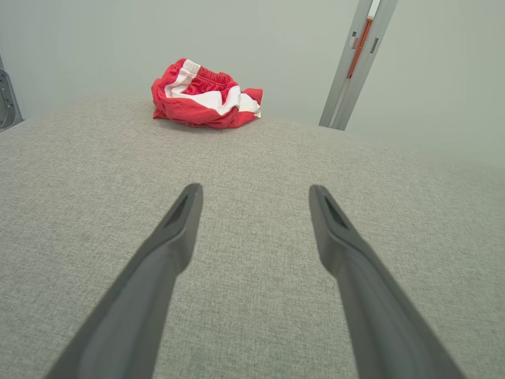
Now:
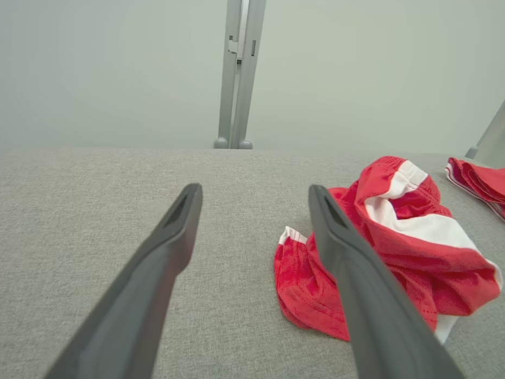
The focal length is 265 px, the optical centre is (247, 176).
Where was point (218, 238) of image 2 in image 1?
[339, 184]
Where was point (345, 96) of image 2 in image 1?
[460, 107]
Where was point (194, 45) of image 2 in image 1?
[318, 37]
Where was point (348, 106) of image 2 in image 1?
[460, 118]
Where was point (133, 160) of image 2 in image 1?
[263, 119]
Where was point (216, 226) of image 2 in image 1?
[337, 176]
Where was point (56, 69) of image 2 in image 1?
[199, 44]
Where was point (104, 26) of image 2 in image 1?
[246, 12]
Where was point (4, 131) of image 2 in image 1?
[146, 89]
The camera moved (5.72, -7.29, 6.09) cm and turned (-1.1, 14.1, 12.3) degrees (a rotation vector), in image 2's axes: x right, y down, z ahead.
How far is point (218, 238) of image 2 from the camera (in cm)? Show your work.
Match in image 1: (339, 184)
Lens distortion: small
Without the rotation = (339, 184) rotated by (1.1, -14.1, -12.3) degrees = (270, 167)
Parallax in y = 167 - 238 = -71 px
Pixels from centre = 167 - 176 = -9 px
Depth = (focal length * move down - pixels from centre * move ahead) / parallax = (265 * (-7.29) - (-9) * 6.09) / (-71) = (-1931.85 - (-54.81)) / (-71) = -1877.04 / (-71) = 26.4 cm
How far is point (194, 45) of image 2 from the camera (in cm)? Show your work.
Match in image 1: (318, 37)
Lens distortion: small
Without the rotation = (318, 37) rotated by (1.1, -14.1, -12.3) degrees = (221, 29)
Parallax in x = 221 - 194 = 27 px
Pixels from centre = 221 - 247 = -26 px
Depth = (focal length * move right - pixels from centre * move ahead) / parallax = (265 * 5.72 - (-26) * 6.09) / 27 = (1515.8 - (-158.34)) / 27 = 1674.14 / 27 = 62.0 cm
